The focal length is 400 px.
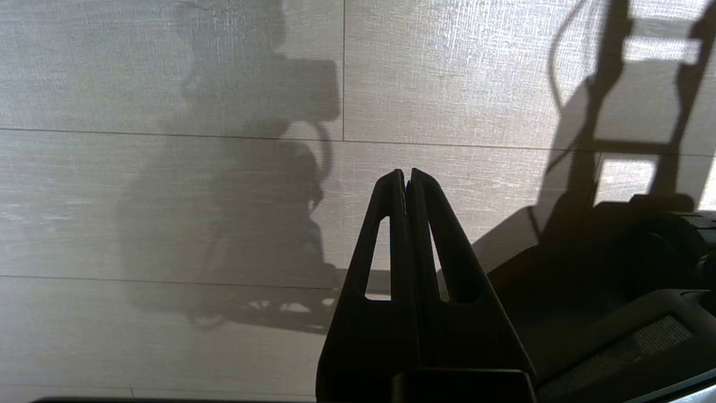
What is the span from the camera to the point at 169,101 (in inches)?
16.58

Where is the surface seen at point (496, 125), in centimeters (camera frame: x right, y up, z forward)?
(14.6, 8.1, 41.4)

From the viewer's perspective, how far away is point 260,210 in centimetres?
47.0

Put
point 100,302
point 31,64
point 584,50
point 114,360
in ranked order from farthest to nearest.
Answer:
point 114,360 > point 100,302 > point 31,64 > point 584,50

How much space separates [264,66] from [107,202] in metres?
0.256

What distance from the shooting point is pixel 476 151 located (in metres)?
0.428

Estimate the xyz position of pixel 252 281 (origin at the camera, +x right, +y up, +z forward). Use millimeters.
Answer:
(-133, -100, 514)

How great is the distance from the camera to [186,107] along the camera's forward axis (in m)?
0.423

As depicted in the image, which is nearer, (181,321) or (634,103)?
(634,103)

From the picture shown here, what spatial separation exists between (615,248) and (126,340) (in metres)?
0.661

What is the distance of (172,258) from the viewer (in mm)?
508

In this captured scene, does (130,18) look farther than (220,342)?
No

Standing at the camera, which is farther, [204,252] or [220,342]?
[220,342]

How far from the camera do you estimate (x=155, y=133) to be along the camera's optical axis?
0.437m

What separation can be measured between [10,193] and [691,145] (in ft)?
2.542

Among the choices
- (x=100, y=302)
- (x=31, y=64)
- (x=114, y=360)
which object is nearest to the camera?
(x=31, y=64)

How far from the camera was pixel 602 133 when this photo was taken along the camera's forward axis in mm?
412

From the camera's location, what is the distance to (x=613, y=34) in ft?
1.215

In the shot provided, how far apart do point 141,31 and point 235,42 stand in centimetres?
9.2

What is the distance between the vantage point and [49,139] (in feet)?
1.473

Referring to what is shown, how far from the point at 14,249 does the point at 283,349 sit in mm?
366

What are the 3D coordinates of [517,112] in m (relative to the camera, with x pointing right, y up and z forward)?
(0.166, 0.093, 0.408)

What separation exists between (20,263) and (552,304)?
2.266 feet
